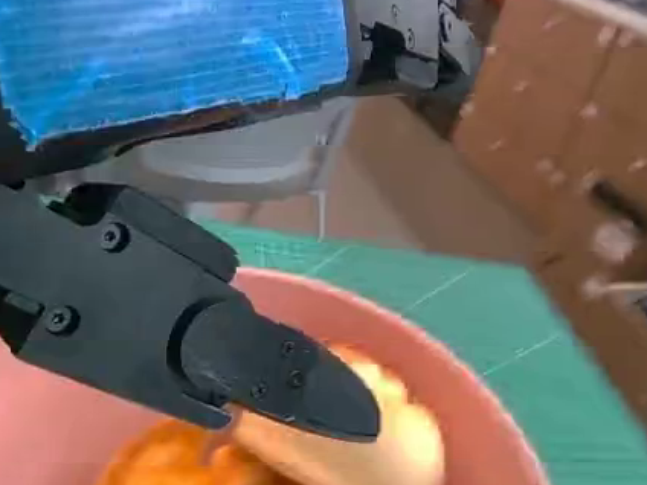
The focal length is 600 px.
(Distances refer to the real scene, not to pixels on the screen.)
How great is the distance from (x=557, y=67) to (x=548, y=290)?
867 mm

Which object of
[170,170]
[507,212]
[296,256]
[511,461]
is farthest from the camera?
[507,212]

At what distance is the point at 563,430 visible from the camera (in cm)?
38.0

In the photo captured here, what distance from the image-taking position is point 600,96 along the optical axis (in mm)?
1933

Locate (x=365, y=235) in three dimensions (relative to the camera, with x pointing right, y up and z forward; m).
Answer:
(0.131, 0.023, 1.856)

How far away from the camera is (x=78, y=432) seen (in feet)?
0.746

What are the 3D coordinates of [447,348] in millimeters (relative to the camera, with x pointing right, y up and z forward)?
(87, -74, 421)

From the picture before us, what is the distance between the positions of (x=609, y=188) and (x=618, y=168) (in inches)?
6.76

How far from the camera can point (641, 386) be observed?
4.559ft

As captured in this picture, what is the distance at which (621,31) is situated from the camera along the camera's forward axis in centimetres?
187.2

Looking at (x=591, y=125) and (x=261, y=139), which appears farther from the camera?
(x=591, y=125)

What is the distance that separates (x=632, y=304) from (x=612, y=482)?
1.295 metres

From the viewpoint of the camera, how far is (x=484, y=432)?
219 mm

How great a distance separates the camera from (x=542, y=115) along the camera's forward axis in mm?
2179

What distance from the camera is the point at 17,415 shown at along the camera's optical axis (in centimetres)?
20.3

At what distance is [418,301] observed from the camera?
462mm

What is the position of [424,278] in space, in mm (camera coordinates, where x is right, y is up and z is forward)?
(84, -29, 494)

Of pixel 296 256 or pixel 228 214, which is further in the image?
pixel 228 214

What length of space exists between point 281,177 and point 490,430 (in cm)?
89.7

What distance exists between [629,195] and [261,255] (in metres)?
1.675

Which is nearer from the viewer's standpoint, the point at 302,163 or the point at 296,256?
the point at 296,256

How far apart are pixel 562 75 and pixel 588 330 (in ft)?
3.315

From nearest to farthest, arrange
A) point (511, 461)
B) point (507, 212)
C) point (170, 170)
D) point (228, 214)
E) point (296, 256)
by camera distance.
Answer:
point (511, 461) → point (296, 256) → point (170, 170) → point (228, 214) → point (507, 212)
